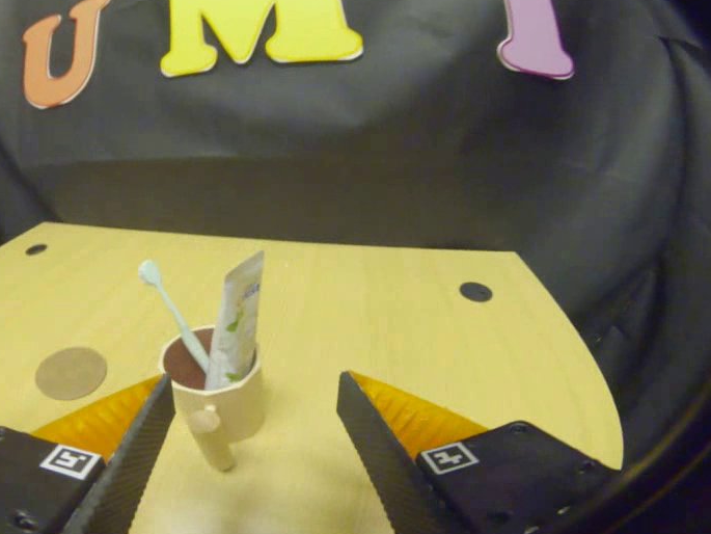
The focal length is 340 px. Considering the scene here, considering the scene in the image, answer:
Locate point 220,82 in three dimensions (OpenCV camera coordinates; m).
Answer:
(-0.199, -0.340, 0.426)

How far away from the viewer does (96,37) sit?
348mm

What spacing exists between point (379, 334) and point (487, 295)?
199mm

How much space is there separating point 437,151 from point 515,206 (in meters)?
0.19

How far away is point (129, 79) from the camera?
1.338 feet

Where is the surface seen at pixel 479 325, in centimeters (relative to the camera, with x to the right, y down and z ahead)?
(17.3, 9.1, 42.7)

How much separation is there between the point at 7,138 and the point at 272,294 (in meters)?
0.86

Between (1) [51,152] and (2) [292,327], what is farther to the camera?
(1) [51,152]

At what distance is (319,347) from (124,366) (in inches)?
9.01

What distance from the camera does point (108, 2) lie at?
30.7 cm

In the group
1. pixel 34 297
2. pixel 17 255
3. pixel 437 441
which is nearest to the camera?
pixel 437 441

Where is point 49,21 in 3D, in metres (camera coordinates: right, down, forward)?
(-0.651, -0.659, 0.292)

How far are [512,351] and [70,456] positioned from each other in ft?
1.43

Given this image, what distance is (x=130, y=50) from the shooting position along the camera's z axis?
1.238 ft

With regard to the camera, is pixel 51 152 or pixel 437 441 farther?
pixel 51 152

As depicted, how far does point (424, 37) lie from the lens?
0.37 m

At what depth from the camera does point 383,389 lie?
0.13 metres

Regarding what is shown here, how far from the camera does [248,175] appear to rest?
51.3cm

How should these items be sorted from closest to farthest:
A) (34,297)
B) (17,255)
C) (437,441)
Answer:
(437,441)
(34,297)
(17,255)

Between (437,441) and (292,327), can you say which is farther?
(292,327)

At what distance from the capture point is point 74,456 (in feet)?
0.17

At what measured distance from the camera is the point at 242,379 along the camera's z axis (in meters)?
0.22

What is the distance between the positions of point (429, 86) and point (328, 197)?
266 mm
